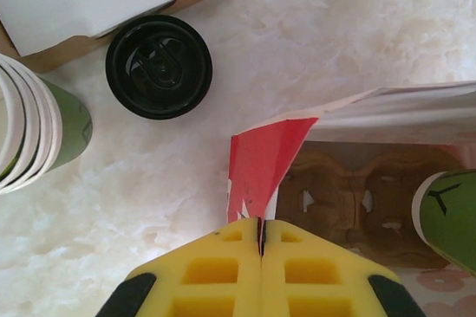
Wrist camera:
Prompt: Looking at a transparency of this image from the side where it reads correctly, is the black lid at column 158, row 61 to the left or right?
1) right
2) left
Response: 2

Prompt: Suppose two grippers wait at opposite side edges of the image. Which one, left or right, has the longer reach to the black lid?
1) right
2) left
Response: 1

